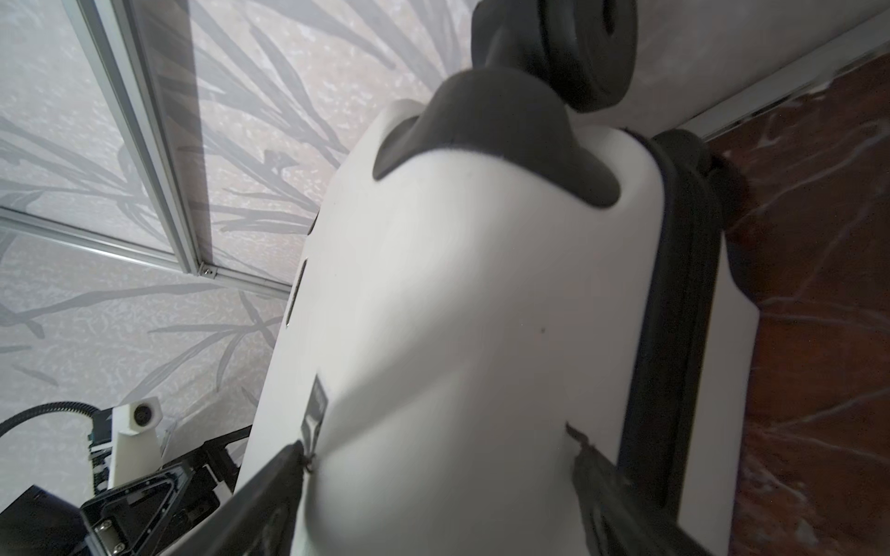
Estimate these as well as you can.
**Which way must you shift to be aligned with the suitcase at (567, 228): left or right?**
Right

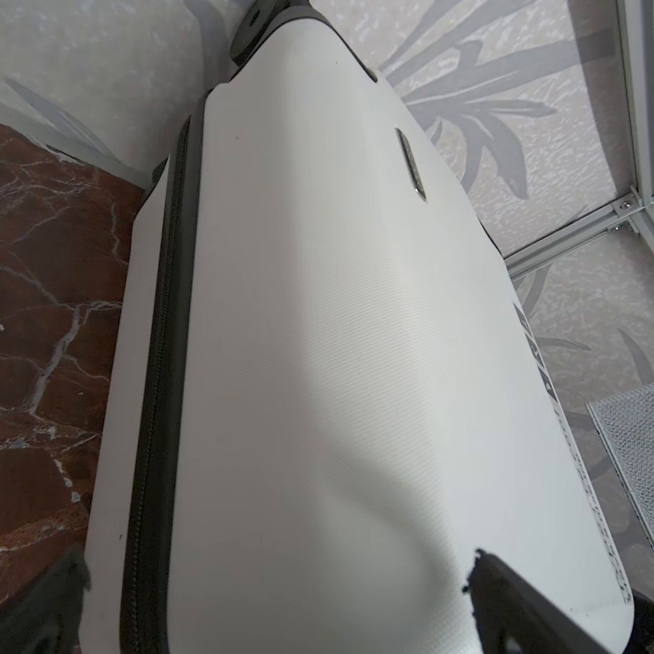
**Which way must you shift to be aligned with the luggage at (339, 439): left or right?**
Right

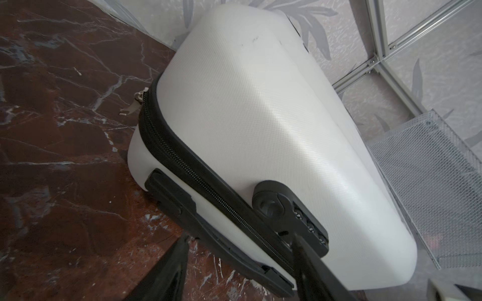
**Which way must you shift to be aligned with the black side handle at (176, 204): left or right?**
Left

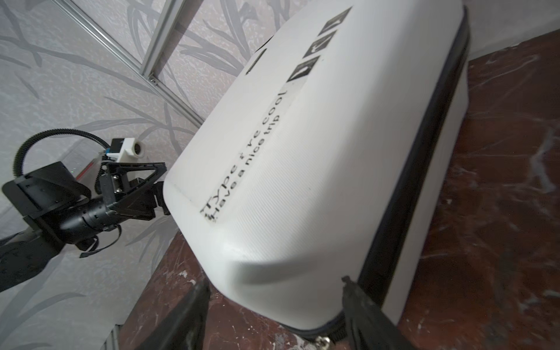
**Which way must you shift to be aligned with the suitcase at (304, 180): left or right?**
Right

